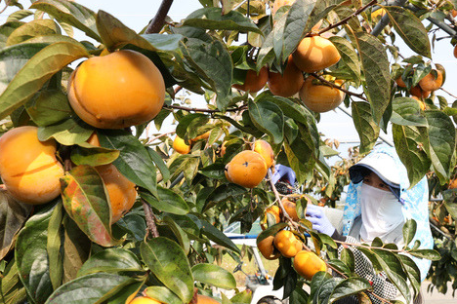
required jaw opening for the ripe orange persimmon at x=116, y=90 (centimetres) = 8.2
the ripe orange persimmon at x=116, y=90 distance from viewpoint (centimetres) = 60.6
